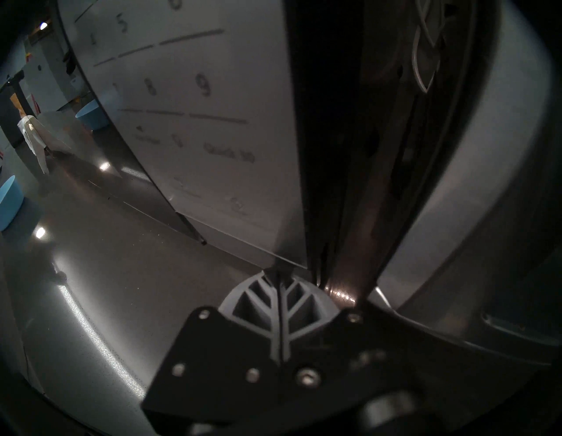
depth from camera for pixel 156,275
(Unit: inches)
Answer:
Pixel 156,275 sits 6.3 inches from the camera.
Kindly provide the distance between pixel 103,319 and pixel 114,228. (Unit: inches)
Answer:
Pixel 114,228 lies at a distance from pixel 103,319 of about 3.7 inches.
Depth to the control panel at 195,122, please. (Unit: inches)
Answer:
The control panel at 195,122 is at a depth of 2.1 inches.
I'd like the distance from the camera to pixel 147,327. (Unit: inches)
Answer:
Judging by eye, pixel 147,327 is 5.3 inches from the camera.
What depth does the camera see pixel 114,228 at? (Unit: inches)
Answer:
The depth of pixel 114,228 is 7.9 inches.
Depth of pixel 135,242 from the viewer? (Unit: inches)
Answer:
Pixel 135,242 is at a depth of 7.3 inches.
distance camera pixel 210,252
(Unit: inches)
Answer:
Relative to the camera, pixel 210,252 sits at a depth of 6.5 inches.
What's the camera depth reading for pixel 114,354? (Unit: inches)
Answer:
The z-distance from the camera to pixel 114,354 is 5.0 inches.
